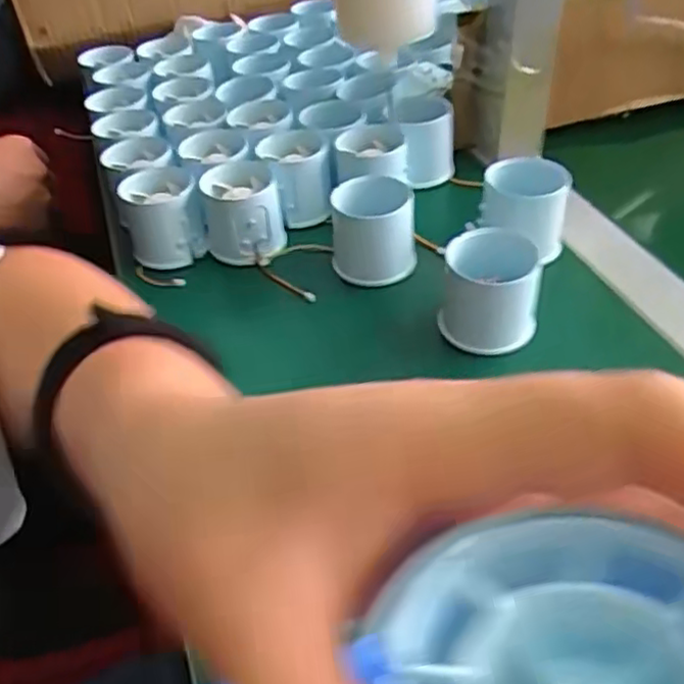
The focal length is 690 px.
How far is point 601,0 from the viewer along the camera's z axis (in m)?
0.529

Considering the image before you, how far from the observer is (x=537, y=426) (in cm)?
10.5

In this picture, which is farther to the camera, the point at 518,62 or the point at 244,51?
the point at 244,51

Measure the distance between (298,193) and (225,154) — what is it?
0.067 m

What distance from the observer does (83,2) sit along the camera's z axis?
742 millimetres

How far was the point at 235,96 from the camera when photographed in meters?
0.583

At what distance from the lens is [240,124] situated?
54.5 centimetres

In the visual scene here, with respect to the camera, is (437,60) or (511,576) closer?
(511,576)

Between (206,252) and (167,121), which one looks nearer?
(206,252)

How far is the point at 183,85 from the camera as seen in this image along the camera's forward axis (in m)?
0.616

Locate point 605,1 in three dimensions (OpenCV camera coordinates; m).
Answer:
(0.195, -0.251, 0.531)

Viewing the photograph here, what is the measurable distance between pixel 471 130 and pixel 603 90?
0.110m

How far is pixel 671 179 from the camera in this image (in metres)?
0.650

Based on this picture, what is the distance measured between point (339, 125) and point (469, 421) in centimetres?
45.9

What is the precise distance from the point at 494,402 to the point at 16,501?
0.761 feet

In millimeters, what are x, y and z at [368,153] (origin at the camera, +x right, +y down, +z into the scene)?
(18, -135, 504)

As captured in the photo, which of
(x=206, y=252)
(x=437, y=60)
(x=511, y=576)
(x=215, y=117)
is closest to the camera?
(x=511, y=576)

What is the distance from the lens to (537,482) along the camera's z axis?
0.105 m

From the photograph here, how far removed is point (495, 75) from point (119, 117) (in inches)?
11.88

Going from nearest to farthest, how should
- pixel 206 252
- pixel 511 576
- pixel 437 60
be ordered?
pixel 511 576
pixel 206 252
pixel 437 60

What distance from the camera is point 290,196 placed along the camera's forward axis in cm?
49.8

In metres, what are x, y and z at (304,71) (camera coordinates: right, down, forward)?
(-0.033, -0.231, 0.605)

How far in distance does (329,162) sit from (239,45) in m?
0.268
